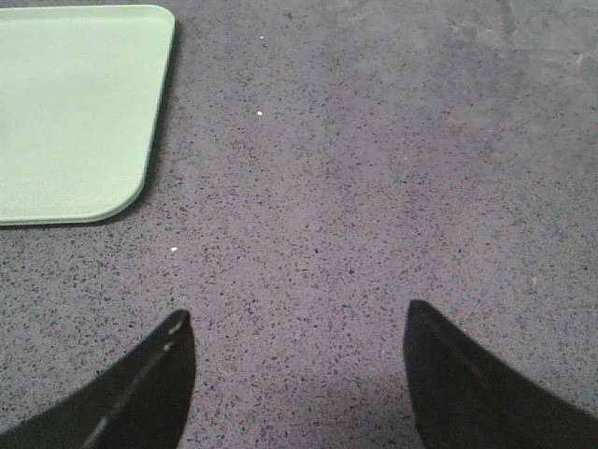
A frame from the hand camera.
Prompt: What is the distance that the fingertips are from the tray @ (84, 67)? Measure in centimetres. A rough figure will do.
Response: 40 cm

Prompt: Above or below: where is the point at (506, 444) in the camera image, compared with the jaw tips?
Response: below

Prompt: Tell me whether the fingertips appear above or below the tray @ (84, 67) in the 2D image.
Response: below

